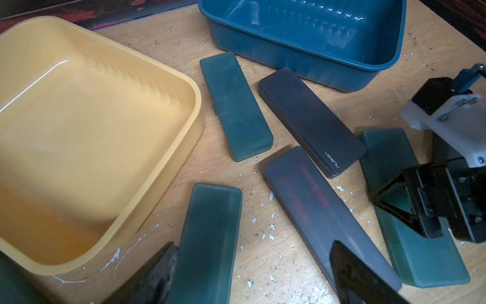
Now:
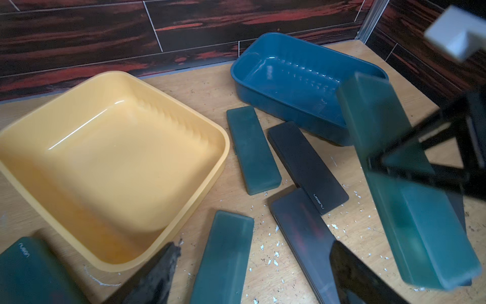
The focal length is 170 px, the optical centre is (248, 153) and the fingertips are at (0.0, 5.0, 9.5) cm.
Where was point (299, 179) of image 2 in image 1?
[303, 136]
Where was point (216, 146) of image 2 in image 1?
[189, 106]
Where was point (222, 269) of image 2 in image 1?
[206, 252]
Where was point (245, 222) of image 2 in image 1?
[231, 194]
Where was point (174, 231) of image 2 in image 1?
[140, 214]
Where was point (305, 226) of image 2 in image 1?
[307, 192]
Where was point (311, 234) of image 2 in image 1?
[314, 200]
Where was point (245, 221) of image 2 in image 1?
[231, 193]
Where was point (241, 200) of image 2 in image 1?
[225, 168]
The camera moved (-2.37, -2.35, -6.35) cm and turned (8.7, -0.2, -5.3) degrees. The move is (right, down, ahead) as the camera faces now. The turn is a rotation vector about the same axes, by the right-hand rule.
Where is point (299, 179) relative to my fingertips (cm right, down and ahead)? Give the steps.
In image 1: (303, 136)
Lens distortion: small, but non-square pixels can throw off triangulation
Estimated depth ~ 32.5 cm
Right of the camera ~ 9.6 cm
Down from the camera ~ 4.5 cm
From the fingertips = (right, down, depth) - fingertips = (9.6, 4.5, 32.5) - (0.0, 5.0, 9.5) = (9.6, -0.5, 23.0) cm
Between the fingers? no
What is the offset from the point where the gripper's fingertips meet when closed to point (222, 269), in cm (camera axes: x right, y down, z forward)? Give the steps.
In image 1: (206, 252)
Lens distortion: small
With the camera's turn undone = (206, 252) rotated by (-8.7, 0.2, 5.3) degrees = (191, 285)
Disparity in x = 191 - 222 = -31 px
Pixels from centre = 191 - 248 = -57 px
Depth = (focal length * move right - pixels from centre * move ahead) / disparity = (170 * (-2.37) - (-57) * (-6.35)) / (-31) = (-402.9 - 361.95) / (-31) = -764.85 / (-31) = 24.7 cm
Right of the camera ~ -3.9 cm
Down from the camera ~ 15.7 cm
From the fingertips = (right, down, depth) - fingertips = (-3.9, 15.7, 24.7) - (0.0, 5.0, 9.5) = (-3.9, 10.7, 15.2) cm
Between the fingers? no
